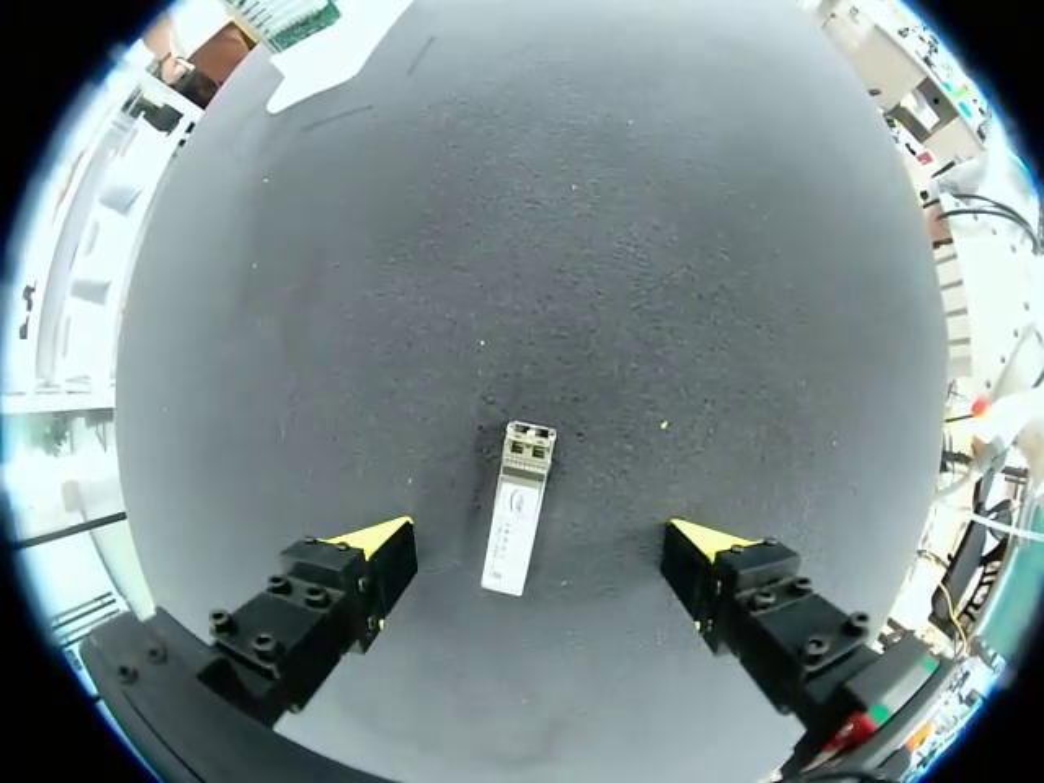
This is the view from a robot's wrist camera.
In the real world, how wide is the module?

about 1.4 cm

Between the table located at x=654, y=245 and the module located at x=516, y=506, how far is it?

about 9.3 cm

